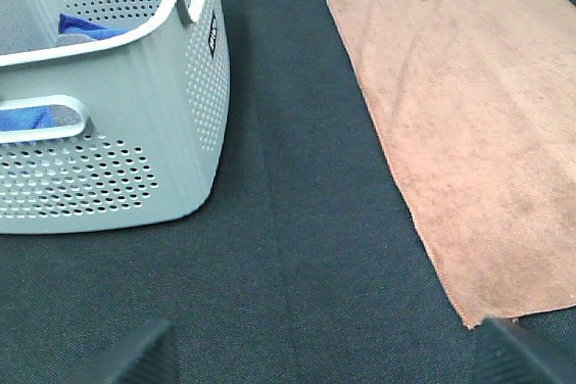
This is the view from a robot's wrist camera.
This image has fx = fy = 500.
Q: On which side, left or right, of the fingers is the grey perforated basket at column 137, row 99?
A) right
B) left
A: B
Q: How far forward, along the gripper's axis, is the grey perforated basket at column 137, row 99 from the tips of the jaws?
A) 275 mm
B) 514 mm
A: A
